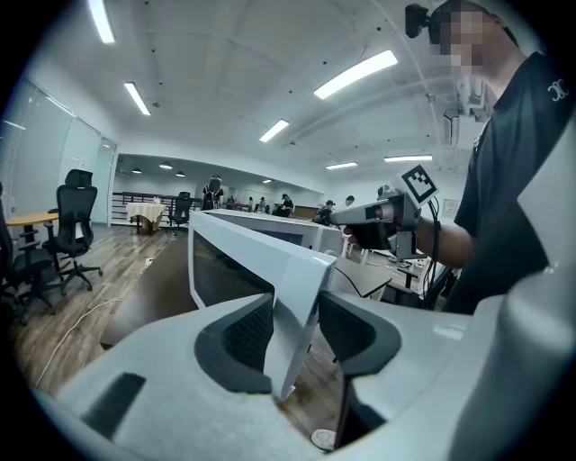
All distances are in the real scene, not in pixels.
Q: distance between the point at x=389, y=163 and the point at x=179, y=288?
18.7 feet
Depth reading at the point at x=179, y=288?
1.2 feet
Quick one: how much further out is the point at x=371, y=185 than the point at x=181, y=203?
6.7 feet
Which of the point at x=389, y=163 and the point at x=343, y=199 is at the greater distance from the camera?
the point at x=343, y=199
